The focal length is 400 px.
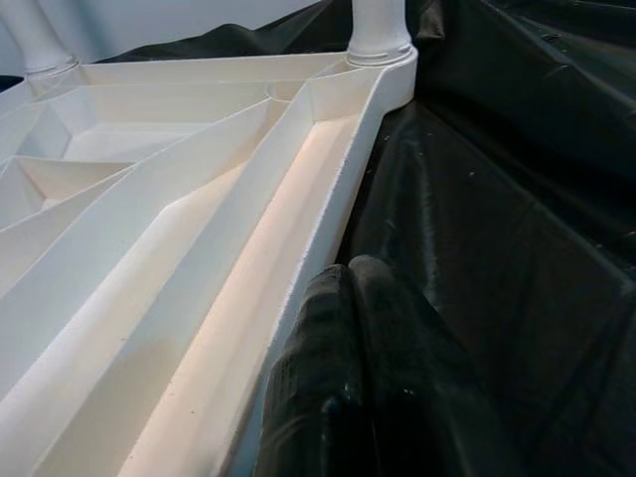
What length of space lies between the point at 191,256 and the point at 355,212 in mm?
82

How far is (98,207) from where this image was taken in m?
0.19

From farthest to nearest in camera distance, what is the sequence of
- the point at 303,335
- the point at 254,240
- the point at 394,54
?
the point at 394,54
the point at 254,240
the point at 303,335

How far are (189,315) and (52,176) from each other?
0.510ft

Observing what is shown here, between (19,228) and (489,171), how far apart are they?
225 mm

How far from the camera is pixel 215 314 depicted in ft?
0.54

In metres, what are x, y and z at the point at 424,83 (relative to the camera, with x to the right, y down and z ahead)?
(0.075, -0.107, 0.285)

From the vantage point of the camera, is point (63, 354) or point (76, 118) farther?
point (76, 118)

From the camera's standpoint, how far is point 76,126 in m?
0.33

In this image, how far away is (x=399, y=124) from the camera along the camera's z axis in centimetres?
26.4

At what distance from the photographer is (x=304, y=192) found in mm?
224

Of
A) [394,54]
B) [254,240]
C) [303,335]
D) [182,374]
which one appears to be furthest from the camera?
[394,54]

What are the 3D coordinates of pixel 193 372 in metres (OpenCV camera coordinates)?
(-0.045, 0.049, 0.145)

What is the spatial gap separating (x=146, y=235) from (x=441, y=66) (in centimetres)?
22.1

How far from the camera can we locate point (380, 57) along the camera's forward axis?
26.9 cm

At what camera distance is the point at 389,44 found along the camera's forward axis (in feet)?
0.89

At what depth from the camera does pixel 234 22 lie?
0.46m

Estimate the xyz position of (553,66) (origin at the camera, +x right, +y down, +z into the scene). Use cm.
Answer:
(13.3, -9.6, 22.8)

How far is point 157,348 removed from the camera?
5.41 inches

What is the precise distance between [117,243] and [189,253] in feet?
0.22

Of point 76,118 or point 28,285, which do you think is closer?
point 28,285

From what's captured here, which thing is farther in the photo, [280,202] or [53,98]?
[53,98]
